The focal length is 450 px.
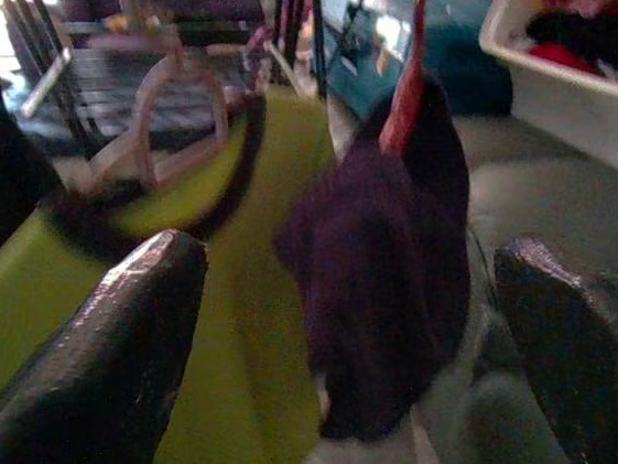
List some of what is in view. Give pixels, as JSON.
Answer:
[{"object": "dark purple garment", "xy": [388, 260]}, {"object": "green garment", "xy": [237, 337]}, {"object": "red hanger", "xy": [410, 62]}, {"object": "pale pink hanger", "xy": [174, 105]}]

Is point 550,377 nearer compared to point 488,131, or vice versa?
point 550,377

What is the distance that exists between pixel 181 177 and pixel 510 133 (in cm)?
70.3

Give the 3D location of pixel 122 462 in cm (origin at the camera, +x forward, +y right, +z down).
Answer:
(6.7, -2.8, 3.4)

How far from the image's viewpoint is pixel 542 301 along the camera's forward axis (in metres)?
0.081

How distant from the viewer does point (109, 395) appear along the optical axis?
0.061 meters

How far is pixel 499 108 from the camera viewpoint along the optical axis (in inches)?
34.88

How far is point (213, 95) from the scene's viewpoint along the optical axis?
29.2 cm

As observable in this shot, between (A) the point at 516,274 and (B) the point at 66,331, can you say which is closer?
(B) the point at 66,331

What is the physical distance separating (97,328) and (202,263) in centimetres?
3.5

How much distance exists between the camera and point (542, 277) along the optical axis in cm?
8.1

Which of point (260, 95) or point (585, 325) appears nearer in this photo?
point (585, 325)

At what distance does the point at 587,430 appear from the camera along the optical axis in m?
0.070

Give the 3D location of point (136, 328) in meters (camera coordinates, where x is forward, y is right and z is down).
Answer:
(0.067, -0.026, 0.014)

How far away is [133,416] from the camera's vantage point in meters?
0.068

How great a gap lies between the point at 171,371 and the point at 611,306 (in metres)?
0.074

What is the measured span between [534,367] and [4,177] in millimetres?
452

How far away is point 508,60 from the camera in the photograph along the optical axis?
828 millimetres
